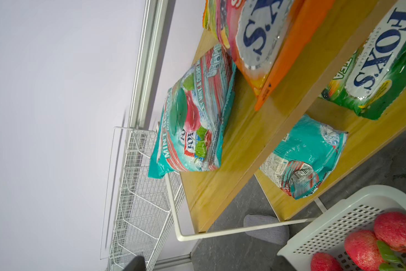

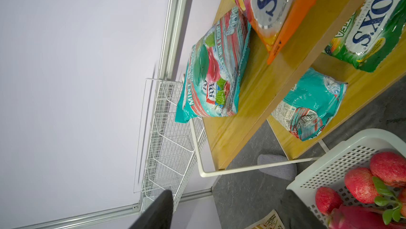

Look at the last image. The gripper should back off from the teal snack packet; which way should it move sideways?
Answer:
left
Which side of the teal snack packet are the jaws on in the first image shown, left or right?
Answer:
left
